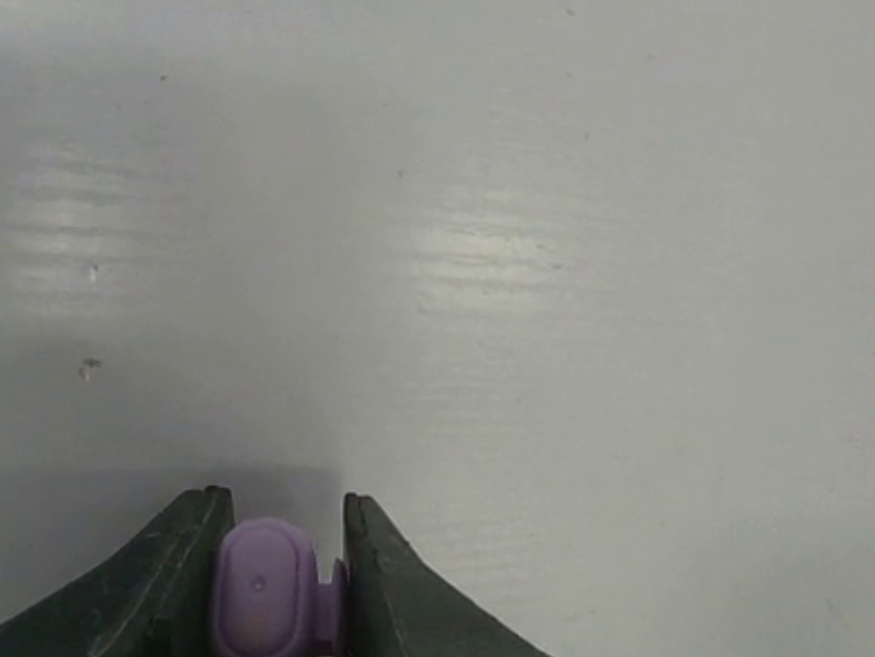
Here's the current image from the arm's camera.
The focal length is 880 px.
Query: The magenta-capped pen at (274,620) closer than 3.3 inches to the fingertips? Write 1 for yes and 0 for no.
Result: 1
